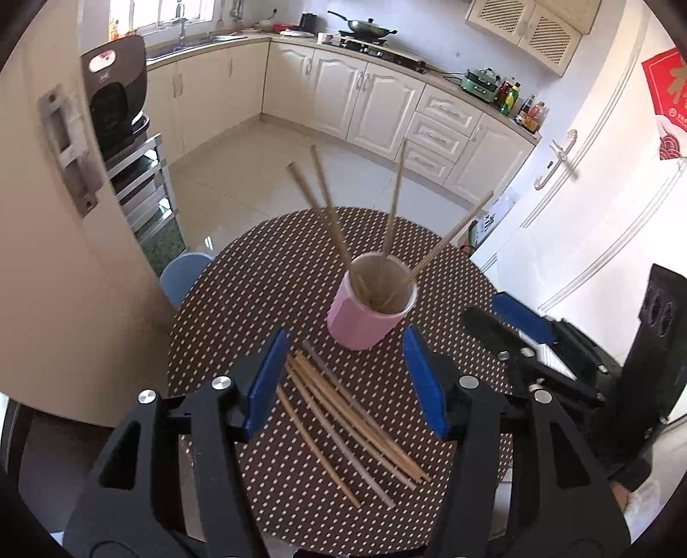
How far does the spot at pixel (336, 279) lie from the point of view of this shot? 38.5 cm
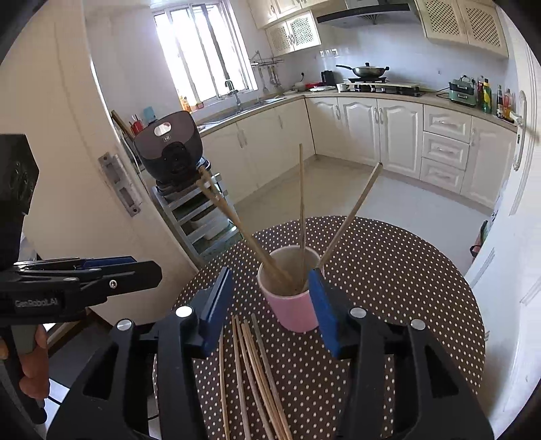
How far does the spot at pixel (147, 308) lie from the point of view of this shot? 42.7 cm
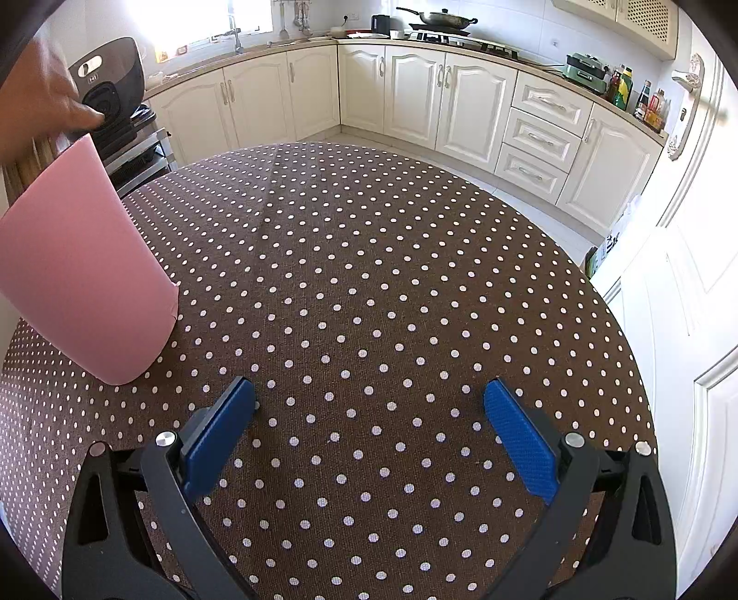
How far does the spot at pixel (553, 377) lie from the point of view of this shot? 10.7 cm
